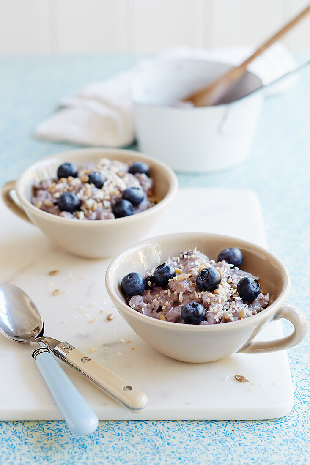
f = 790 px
How far is the bowl rim near (198, 327) to the blue spoon handle near (66, 395)?
About 91 millimetres
Estimate the true distance between the beige bowl of porridge near (207, 333) and the spoon handle near (103, 378).
About 71 millimetres
What's the distance to the spoon handle near (103, 378) from the camera position?
About 487 millimetres
Looking at this photo, what's the depth of the bowl rim near (198, 327)?
About 472 millimetres
What's the camera depth reading for the blue spoon handle near (66, 395)?
About 478 millimetres
